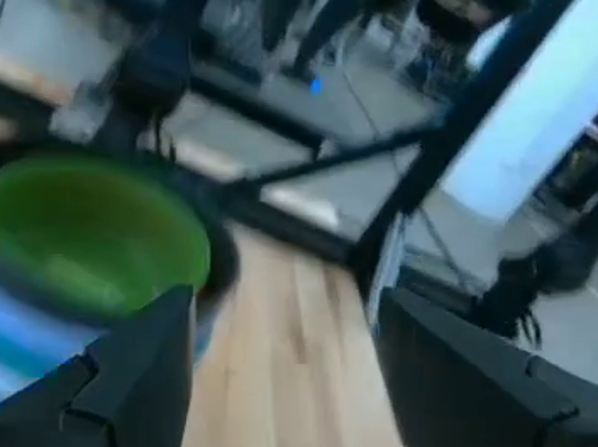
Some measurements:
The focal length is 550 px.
To grab the lime green bowl seen at (x=92, y=227), should the gripper move toward the left or right side of the image? Return JSON.
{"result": "left"}
When the lime green bowl seen at (x=92, y=227) is dragged toward the photo's centre, which side of it trails, left or right? Return JSON.
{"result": "left"}
